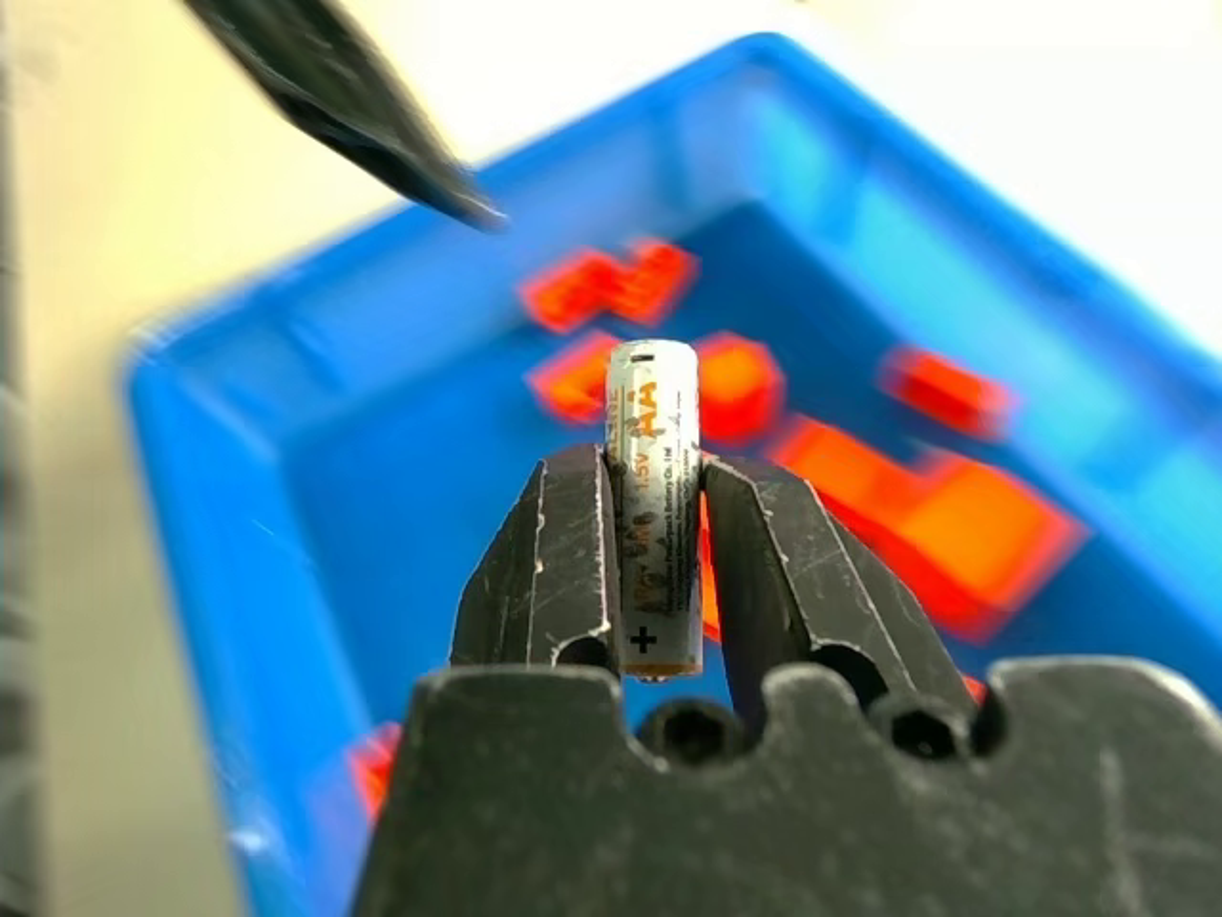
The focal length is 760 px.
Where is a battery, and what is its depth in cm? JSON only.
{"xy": [652, 373], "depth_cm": 10.6}
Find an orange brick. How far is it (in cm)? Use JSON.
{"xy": [739, 373], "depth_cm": 21.5}
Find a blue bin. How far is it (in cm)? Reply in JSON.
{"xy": [340, 428], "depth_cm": 27.2}
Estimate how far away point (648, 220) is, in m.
0.271
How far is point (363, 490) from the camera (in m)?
0.257
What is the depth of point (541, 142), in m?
0.239
